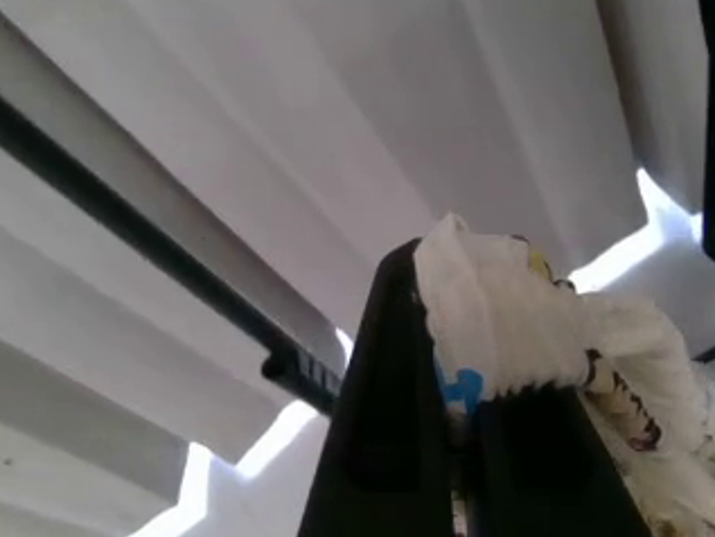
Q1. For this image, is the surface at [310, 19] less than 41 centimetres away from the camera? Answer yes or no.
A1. No

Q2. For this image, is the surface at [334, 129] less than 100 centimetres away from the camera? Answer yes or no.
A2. Yes

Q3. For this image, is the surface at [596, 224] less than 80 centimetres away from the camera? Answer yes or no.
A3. No

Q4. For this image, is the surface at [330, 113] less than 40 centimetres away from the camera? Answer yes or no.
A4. No

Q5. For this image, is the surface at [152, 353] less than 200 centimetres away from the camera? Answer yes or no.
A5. Yes

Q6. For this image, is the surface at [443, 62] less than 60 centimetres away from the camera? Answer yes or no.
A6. No

